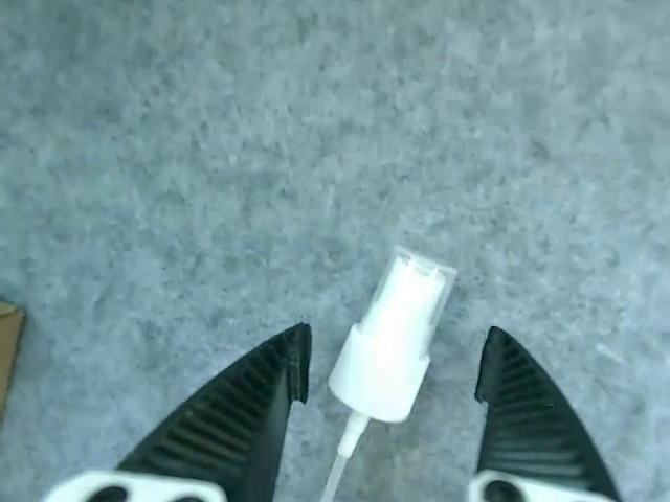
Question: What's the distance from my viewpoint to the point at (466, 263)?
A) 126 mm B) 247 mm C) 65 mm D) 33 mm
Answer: A

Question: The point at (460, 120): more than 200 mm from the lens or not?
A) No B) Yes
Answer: A

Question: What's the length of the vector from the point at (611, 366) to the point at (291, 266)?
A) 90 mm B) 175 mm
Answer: A

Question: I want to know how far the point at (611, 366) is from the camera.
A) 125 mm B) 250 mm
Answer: A

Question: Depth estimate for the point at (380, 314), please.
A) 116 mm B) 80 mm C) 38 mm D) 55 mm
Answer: A

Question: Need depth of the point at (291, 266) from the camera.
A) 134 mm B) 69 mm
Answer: A

